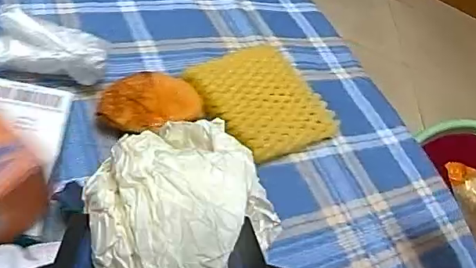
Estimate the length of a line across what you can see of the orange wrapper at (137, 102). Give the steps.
True size ~ 6.0 cm
Edges: (95, 111), (197, 90)
Size in pixels = sqrt((197 - 95)**2 + (111 - 90)**2) = 104 px
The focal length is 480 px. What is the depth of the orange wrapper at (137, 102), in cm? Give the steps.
Depth = focal length * true size / size in pixels = 480 * 6.0 / 104 = 27.7 cm
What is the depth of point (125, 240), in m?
0.104
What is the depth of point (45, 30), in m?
0.271
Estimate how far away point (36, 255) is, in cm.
17.4
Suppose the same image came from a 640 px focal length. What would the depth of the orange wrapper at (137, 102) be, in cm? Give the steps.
Depth = focal length * true size / size in pixels = 640 * 6.0 / 104 = 36.9 cm
